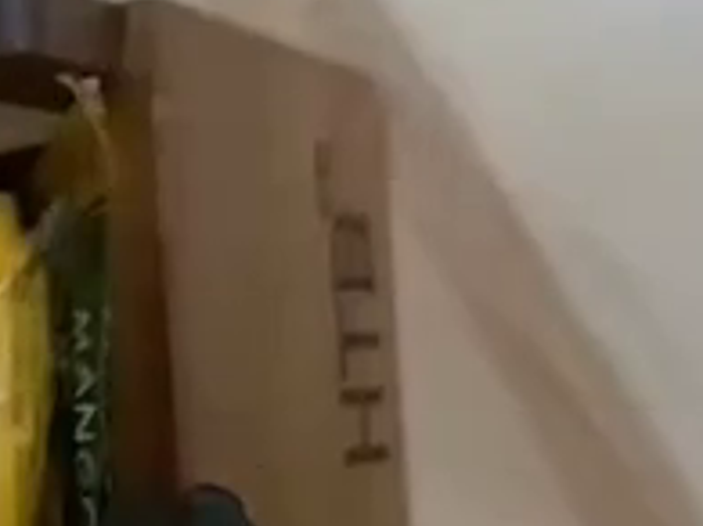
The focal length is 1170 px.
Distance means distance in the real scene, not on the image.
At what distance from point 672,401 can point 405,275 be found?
3.5 centimetres

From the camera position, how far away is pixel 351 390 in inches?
5.50

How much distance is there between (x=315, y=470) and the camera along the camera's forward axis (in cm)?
13.0

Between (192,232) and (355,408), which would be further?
(355,408)

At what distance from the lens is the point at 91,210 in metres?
0.119

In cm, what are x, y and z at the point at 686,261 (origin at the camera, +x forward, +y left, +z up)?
(14.0, -3.5, 0.0)

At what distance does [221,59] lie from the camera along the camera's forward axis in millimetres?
125

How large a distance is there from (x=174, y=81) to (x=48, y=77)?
0.041 feet

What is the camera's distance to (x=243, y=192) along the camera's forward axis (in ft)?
0.409

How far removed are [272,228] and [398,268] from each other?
31mm

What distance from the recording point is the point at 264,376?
0.403 feet

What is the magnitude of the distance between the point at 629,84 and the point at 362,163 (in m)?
0.031

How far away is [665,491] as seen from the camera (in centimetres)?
13.9

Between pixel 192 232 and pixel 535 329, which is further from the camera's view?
pixel 535 329

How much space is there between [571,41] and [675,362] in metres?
0.039

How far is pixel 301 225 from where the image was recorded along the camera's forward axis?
134mm

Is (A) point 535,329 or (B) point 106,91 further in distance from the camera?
(A) point 535,329

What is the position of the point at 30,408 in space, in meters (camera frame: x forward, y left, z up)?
(0.116, 0.033, -0.015)

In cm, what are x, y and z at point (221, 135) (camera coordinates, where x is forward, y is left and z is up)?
(12.3, 1.4, 1.3)

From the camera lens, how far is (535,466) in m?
0.145
